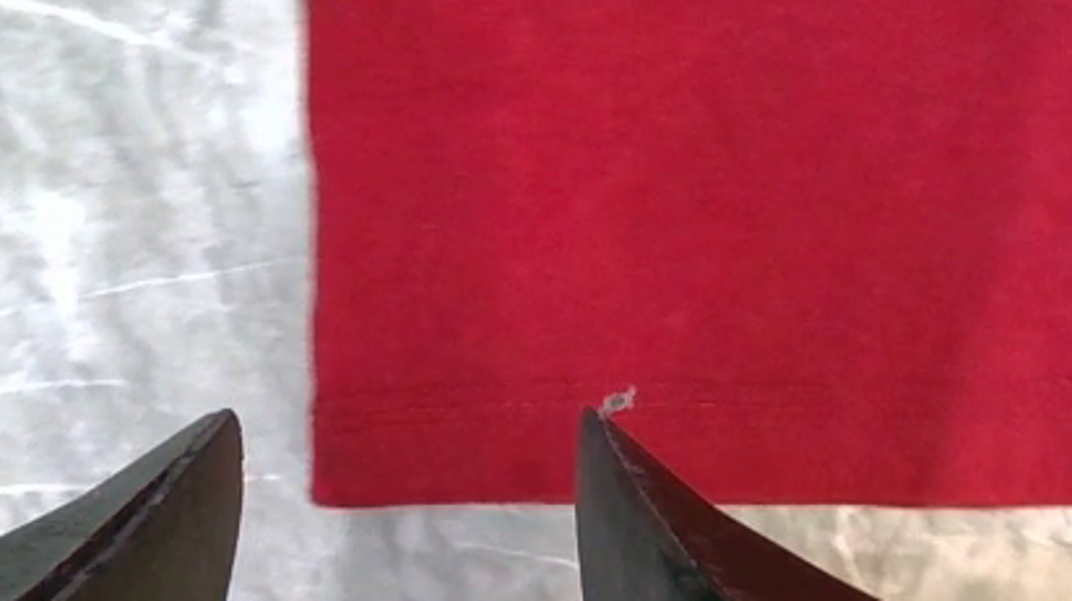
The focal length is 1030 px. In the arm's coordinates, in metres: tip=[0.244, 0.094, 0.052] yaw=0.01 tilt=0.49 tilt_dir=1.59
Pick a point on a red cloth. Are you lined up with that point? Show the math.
Red cloth: pixel (779, 50)
Spot straight below the gripper: (415, 323)
Error right in the image ≈ 0.061 m
Error up in the image ≈ 0.049 m
Image right, in the arm's axes = (cos(yaw), sin(yaw)) = (cos(0.01), sin(0.01)) = (1.000, 0.010)
Image up, in the arm's axes = (-sin(yaw), cos(yaw)) = (-0.010, 1.000)
Move = error right × image right + error up × image up = 0.061 × (1.000, 0.010) + 0.049 × (-0.010, 1.000) = (0.061, 0.050) m
Goal = tip + move = (0.244, 0.094) + (0.061, 0.050) = (0.305, 0.144) m
Length of the move = √(0.061² + 0.050²) = 0.079 m
Lined up (within 0.02 m)? 0.079 ≥ 0.02, so no
